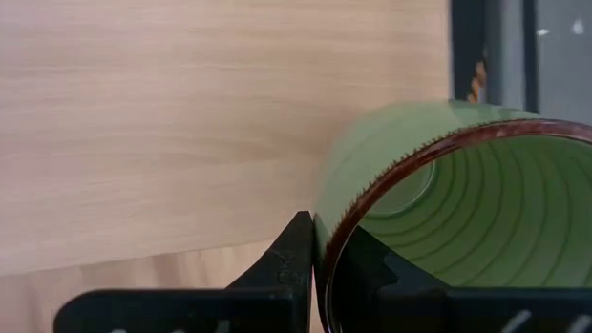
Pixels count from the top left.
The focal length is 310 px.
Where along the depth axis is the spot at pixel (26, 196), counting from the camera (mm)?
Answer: 167 mm
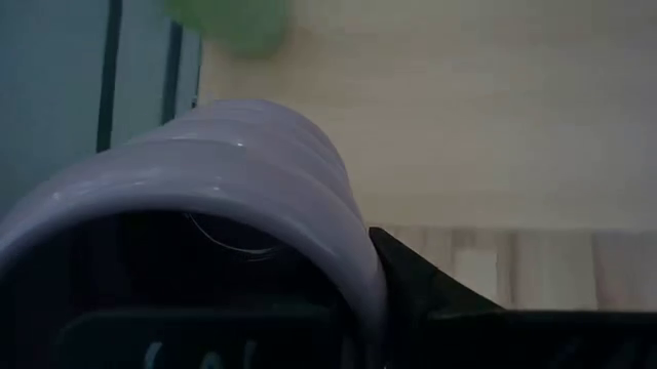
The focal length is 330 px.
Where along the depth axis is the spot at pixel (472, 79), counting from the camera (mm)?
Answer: 228 mm
